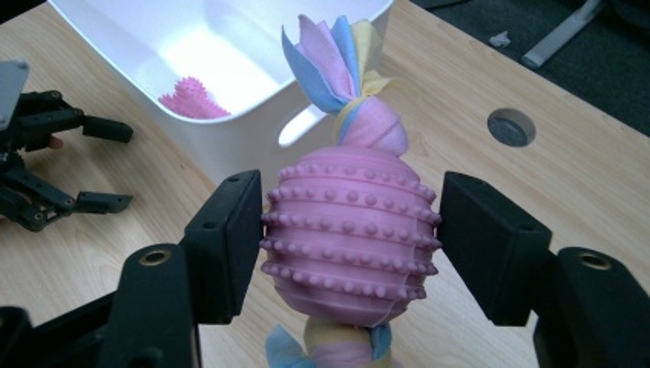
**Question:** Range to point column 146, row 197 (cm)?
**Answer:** 31.7 centimeters

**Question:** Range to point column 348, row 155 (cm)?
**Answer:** 9.2 centimeters

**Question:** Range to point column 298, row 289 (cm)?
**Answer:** 8.6 centimeters

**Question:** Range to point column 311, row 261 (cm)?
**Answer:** 8.4 centimeters

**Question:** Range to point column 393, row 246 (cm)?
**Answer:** 8.4 centimeters

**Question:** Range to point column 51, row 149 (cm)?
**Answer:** 34.1 centimeters

